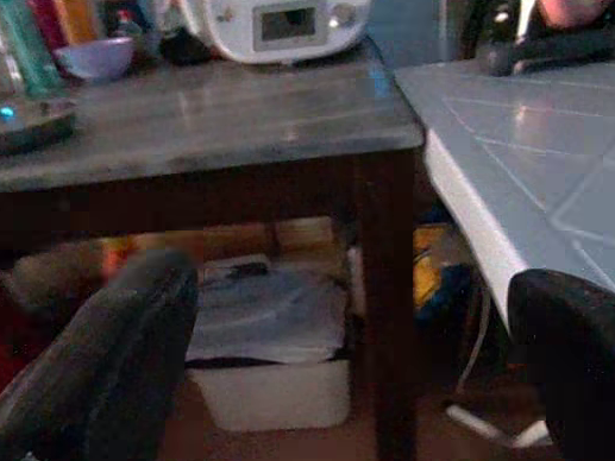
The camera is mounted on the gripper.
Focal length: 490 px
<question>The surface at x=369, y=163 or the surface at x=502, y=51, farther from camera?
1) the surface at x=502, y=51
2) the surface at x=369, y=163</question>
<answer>1</answer>
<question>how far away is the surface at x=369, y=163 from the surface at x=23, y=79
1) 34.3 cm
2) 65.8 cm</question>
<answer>2</answer>
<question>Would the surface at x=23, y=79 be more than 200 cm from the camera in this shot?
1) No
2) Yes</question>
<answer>1</answer>
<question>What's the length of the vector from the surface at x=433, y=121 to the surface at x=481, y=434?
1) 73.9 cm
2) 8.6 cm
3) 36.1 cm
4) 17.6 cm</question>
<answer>1</answer>
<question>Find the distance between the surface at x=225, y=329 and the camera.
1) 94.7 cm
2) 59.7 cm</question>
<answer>1</answer>
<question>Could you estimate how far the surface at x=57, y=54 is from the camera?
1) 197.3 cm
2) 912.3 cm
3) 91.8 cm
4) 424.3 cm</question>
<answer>3</answer>
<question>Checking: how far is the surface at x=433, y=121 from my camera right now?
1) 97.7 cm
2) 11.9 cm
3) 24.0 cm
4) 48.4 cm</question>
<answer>4</answer>
